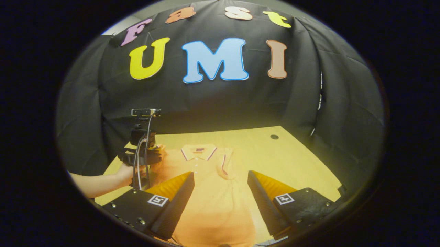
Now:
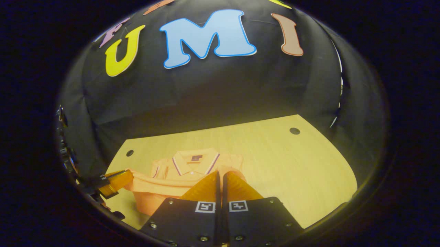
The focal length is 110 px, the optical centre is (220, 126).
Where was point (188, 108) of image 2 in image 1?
[196, 114]
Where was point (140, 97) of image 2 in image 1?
[159, 101]
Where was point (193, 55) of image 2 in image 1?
[205, 76]
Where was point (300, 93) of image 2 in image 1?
[282, 108]
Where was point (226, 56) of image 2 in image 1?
[227, 79]
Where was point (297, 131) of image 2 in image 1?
[276, 137]
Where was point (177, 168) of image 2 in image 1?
[185, 156]
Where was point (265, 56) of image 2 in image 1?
[255, 79]
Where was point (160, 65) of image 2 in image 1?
[180, 79]
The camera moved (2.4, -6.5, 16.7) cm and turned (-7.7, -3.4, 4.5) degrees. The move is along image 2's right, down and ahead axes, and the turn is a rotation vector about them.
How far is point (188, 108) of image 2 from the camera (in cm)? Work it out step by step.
Same point in image 1: (196, 114)
Lens distortion: small
Without the rotation = (196, 114) rotated by (7.7, 3.4, -4.5) degrees = (201, 101)
Disparity in x = 201 - 188 = 13 px
Pixels from centre = 201 - 220 = -19 px
Depth = (focal length * move right - pixels from centre * move ahead) / disparity = (110 * 2.4 - (-19) * 16.7) / 13 = (264 - (-317.3)) / 13 = 581.3 / 13 = 44.7 cm
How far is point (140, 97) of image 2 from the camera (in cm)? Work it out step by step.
Same point in image 1: (159, 101)
Lens distortion: too large to triangulate
Depth ≈ 38.8 cm
